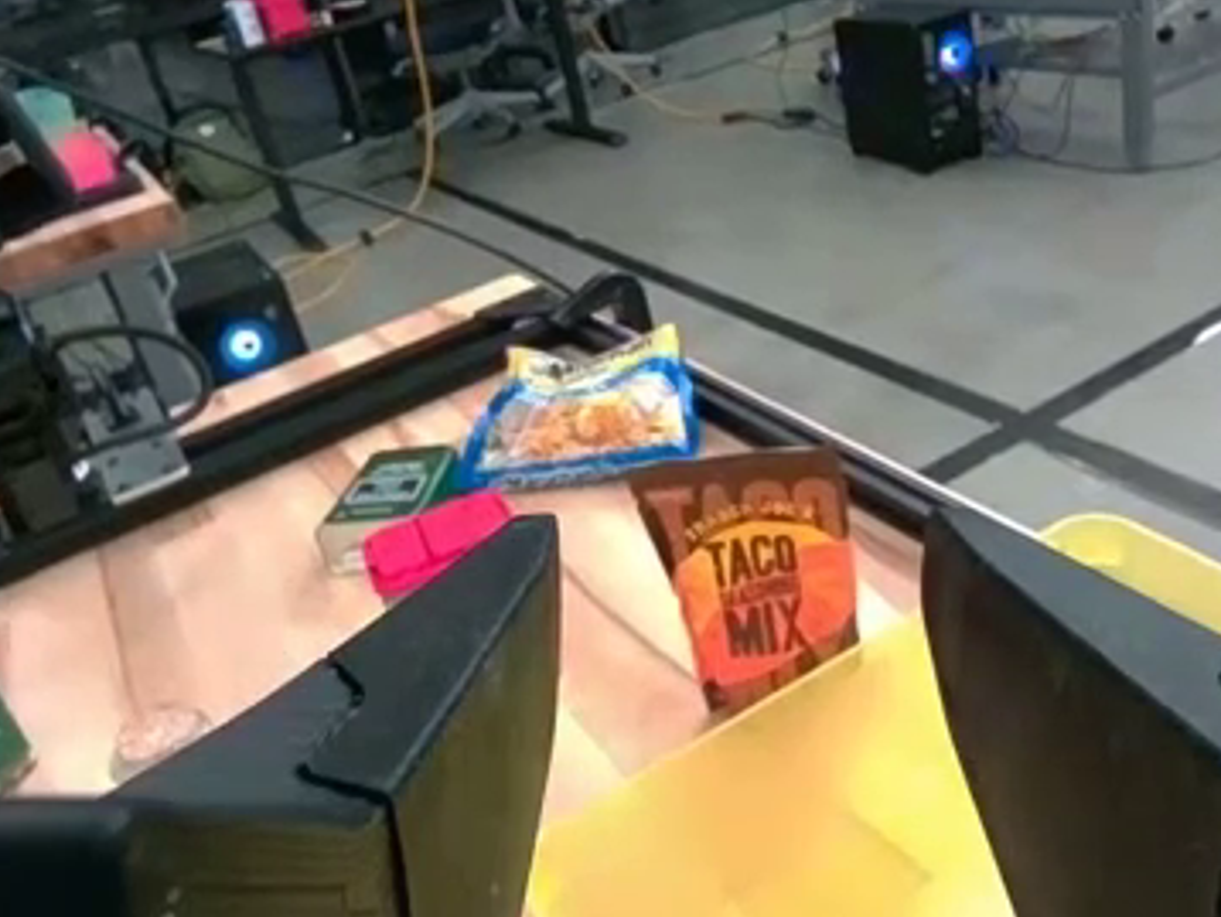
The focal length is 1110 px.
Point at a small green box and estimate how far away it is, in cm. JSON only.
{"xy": [404, 482], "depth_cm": 63.5}
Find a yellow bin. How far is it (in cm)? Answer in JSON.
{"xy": [775, 881], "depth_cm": 38.3}
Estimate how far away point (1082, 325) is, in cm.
250.4
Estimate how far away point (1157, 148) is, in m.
3.37
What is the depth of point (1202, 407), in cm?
212.3
